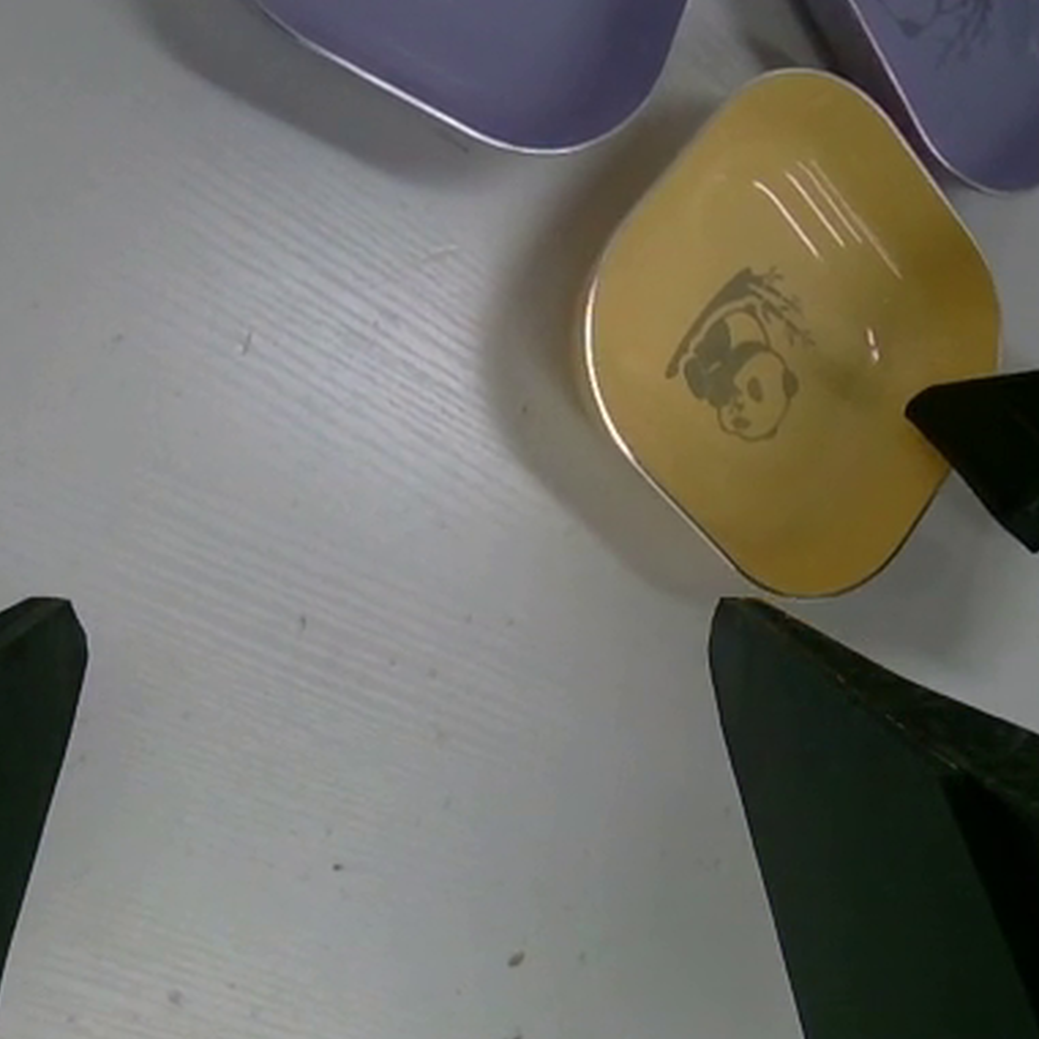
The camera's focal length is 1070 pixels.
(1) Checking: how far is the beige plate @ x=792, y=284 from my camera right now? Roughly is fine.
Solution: 14 inches
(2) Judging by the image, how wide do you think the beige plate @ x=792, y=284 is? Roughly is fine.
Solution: 5 inches
